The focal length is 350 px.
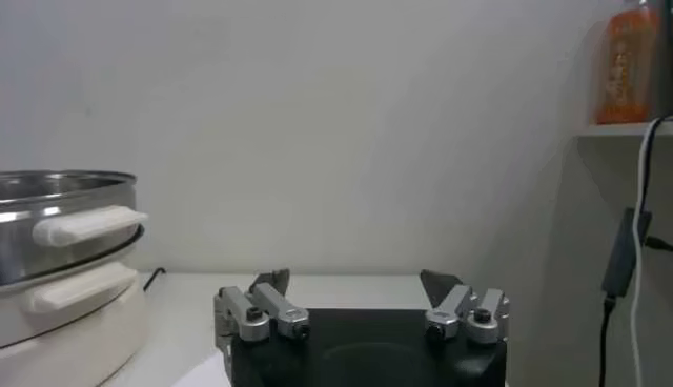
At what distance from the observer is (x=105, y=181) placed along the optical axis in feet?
1.624

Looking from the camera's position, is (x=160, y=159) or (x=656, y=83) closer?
(x=656, y=83)

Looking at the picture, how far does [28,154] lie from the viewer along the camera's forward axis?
2.241 feet

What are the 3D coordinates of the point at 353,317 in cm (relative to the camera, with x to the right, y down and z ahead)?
(0.6, 5.6, 16.4)

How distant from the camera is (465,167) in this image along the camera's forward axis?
25.65 inches

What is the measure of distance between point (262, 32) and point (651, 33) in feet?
2.094

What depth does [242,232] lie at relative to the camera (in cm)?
68.4

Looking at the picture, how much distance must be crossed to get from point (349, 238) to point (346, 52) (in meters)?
0.345

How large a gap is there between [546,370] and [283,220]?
624mm

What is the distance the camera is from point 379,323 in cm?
15.8

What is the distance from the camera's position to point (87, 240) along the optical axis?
33.7 cm

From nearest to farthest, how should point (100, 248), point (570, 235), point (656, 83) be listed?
point (100, 248), point (656, 83), point (570, 235)

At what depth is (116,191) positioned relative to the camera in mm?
374

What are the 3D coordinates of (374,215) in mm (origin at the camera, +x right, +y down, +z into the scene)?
(66, 33, 671)

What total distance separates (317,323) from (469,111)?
0.578m

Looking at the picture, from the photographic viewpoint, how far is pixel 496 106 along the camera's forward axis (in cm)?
63.3

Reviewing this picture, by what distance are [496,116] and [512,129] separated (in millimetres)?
39

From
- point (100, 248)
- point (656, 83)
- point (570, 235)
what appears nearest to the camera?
point (100, 248)

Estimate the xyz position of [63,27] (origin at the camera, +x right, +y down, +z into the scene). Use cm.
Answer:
(-51.6, -31.6, 64.5)

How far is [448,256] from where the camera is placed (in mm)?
679

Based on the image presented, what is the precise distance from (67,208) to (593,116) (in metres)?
0.799

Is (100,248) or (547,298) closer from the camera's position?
(100,248)

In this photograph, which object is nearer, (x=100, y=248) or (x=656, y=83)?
(x=100, y=248)
